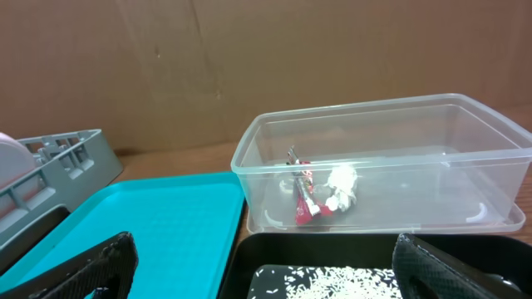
[INFO] hand-cam up/down offset from the tool axis to the black tray @ (497,254): Down 12.1 cm
[INFO] the black tray @ (497,254) distance along gripper axis: 11.5 cm
[INFO] left or right from the jaws to the black tray @ (497,254): Right
